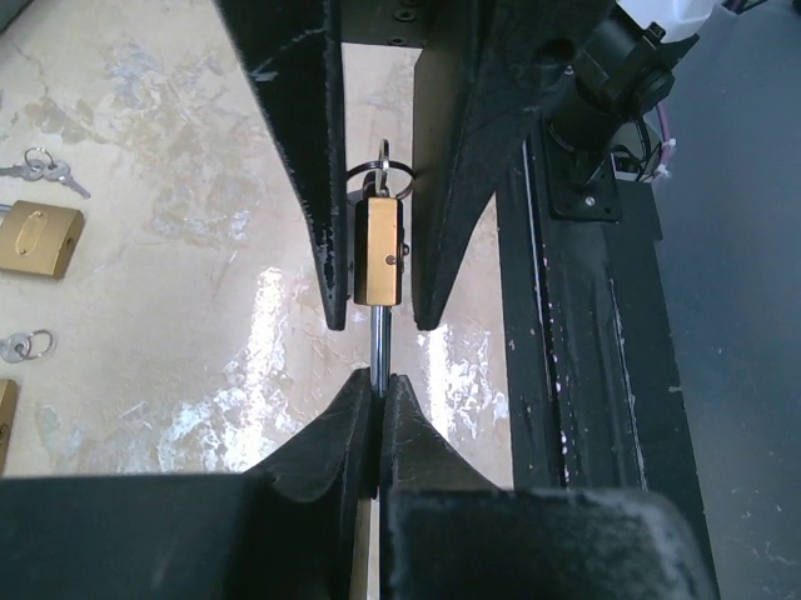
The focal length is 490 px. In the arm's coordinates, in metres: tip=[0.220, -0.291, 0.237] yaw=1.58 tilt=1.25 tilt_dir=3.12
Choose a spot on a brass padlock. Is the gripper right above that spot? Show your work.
Brass padlock: at (40, 234)
Spot straight below the gripper: (381, 384)
Gap right in the picture: about -0.243 m
Gap up in the picture: about 0.154 m
Picture right, in the arm's axes = (cos(yaw), sin(yaw)) = (cos(1.58), sin(1.58)) = (-0.009, 1.000)
Picture up, in the arm's axes = (-sin(yaw), cos(yaw)) = (-1.000, -0.009)
Move = gap right * picture right + gap up * picture up = -0.243 * (-0.009, 1.000) + 0.154 * (-1.000, -0.009) = (-0.152, -0.244) m
Goal = tip + move = (0.220, -0.291) + (-0.152, -0.244) = (0.068, -0.535) m
Length of the move = sqrt((-0.152)^2 + (-0.244)^2) = 0.287 m
Lined up (within 0.02 m)? 0.287 >= 0.02, so no
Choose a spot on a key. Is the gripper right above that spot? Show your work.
Key: at (56, 171)
Spot straight below the gripper: (381, 384)
Gap right in the picture: about -0.254 m
Gap up in the picture: about 0.219 m
Picture right, in the arm's axes = (cos(yaw), sin(yaw)) = (cos(1.58), sin(1.58)) = (-0.009, 1.000)
Picture up, in the arm's axes = (-sin(yaw), cos(yaw)) = (-1.000, -0.009)
Move = gap right * picture right + gap up * picture up = -0.254 * (-0.009, 1.000) + 0.219 * (-1.000, -0.009) = (-0.217, -0.256) m
Goal = tip + move = (0.220, -0.291) + (-0.217, -0.256) = (0.003, -0.547) m
Length of the move = sqrt((-0.217)^2 + (-0.256)^2) = 0.336 m
Lined up (within 0.02 m)? 0.336 >= 0.02, so no
